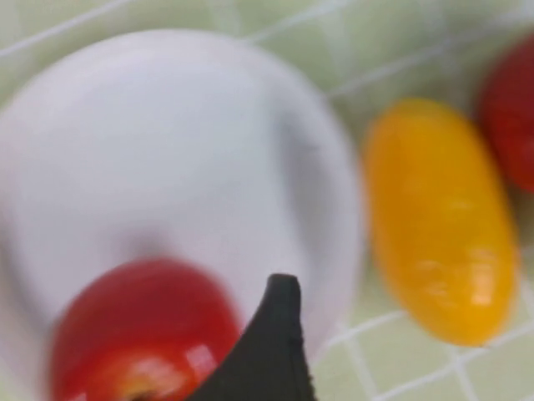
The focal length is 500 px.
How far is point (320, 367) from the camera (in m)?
0.270
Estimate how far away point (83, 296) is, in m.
0.207
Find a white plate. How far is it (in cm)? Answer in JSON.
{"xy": [171, 142], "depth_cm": 25.5}
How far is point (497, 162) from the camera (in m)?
0.240
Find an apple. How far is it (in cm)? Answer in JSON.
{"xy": [147, 332], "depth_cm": 19.0}
